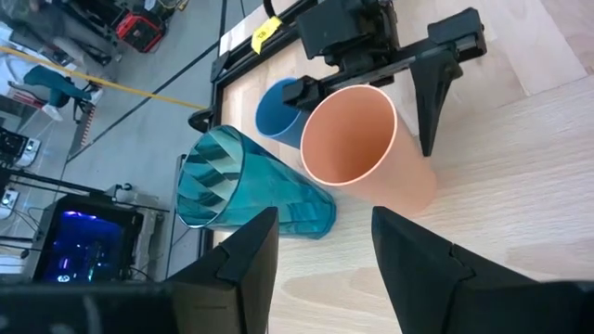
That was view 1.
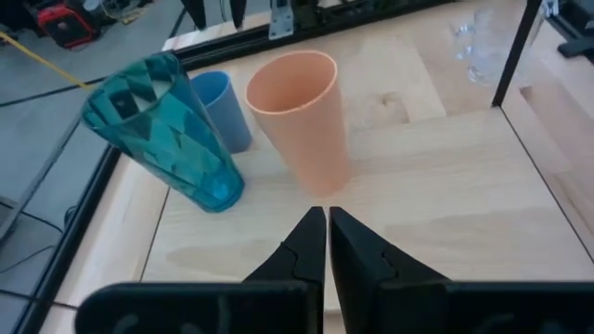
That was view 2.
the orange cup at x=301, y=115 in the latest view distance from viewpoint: 21.8 centimetres.
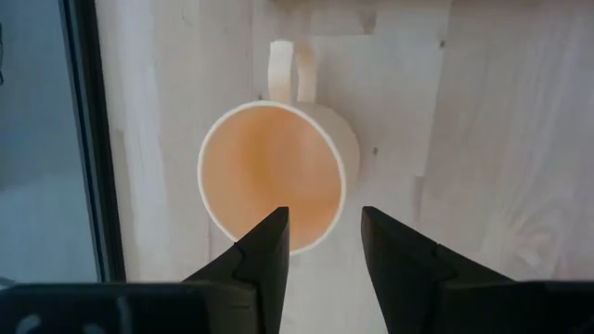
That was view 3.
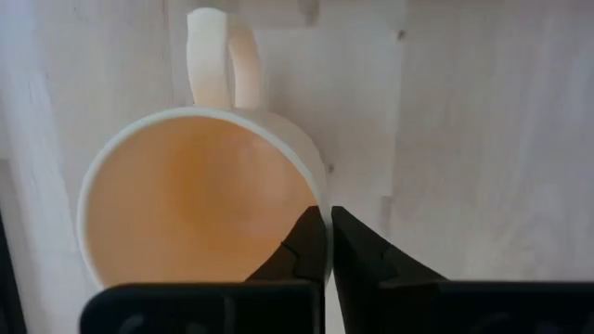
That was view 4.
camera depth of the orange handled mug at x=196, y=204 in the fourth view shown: 15.0 centimetres.
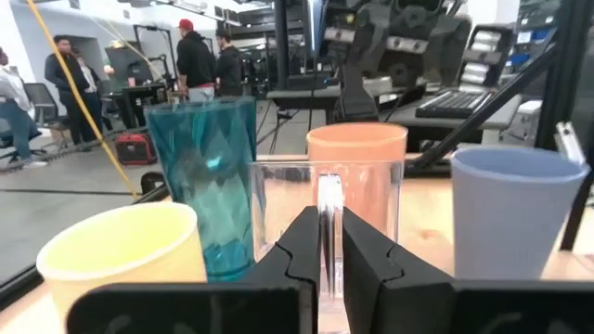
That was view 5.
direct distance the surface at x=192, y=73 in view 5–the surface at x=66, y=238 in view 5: 436.4 centimetres.
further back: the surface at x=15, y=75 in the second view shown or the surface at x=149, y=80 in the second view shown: The surface at x=15, y=75 in the second view shown.
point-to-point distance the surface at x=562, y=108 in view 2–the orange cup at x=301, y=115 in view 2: 34.1 centimetres.
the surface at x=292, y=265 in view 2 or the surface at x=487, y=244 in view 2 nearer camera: The surface at x=292, y=265 in view 2.
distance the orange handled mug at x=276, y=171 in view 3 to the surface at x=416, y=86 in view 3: 12.8 centimetres.
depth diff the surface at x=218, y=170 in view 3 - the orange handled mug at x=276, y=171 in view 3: -7.5 centimetres.
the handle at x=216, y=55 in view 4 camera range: 10.7 centimetres.
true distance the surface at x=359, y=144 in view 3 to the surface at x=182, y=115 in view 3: 16.6 centimetres.
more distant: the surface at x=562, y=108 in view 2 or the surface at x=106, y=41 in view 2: The surface at x=106, y=41 in view 2.
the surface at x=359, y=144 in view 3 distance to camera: 23.6 centimetres.
